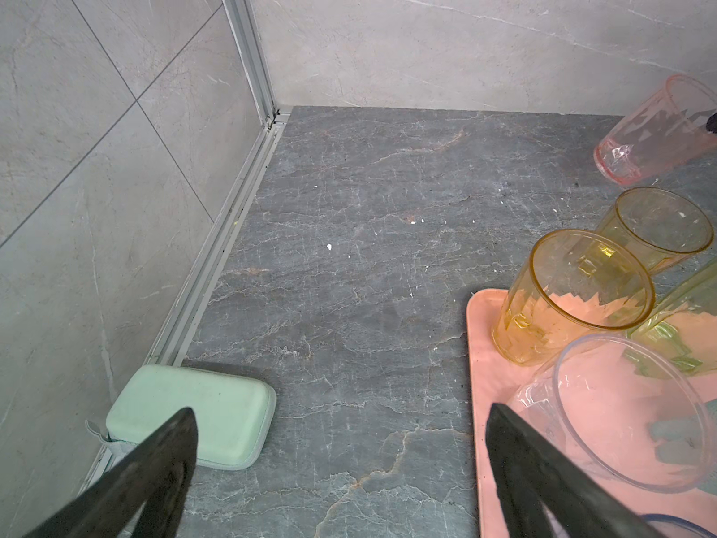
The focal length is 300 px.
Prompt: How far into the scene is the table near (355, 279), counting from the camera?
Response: ~40.9 centimetres

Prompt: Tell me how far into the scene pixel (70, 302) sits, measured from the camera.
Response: ~30.5 centimetres

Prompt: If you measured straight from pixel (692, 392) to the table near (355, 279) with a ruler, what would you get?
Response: ~30.1 centimetres

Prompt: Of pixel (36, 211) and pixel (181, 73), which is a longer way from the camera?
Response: pixel (181, 73)

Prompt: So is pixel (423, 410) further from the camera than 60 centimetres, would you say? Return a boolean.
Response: false

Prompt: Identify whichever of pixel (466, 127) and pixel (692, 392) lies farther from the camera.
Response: pixel (466, 127)

